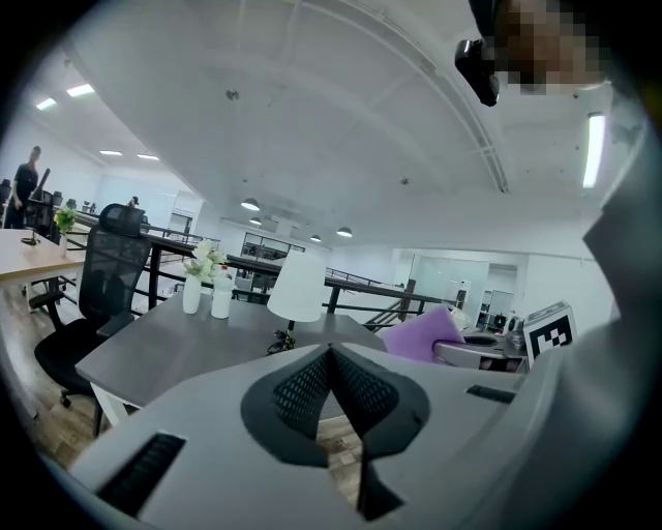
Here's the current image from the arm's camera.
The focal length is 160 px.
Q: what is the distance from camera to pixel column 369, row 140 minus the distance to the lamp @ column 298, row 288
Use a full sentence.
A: The front-to-back separation from the lamp @ column 298, row 288 back to pixel column 369, row 140 is 1.98 m.
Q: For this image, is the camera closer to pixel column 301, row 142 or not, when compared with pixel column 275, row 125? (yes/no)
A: No.
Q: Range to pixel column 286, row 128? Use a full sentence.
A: Pixel column 286, row 128 appears at a camera distance of 2.34 m.
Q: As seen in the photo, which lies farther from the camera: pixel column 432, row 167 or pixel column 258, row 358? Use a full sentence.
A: Of the pair pixel column 432, row 167 and pixel column 258, row 358, the one farther out is pixel column 432, row 167.
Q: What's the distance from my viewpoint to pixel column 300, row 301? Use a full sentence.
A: Pixel column 300, row 301 appears at a camera distance of 0.39 m.
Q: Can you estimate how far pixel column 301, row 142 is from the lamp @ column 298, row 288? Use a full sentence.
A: The lamp @ column 298, row 288 and pixel column 301, row 142 are 3.49 m apart.
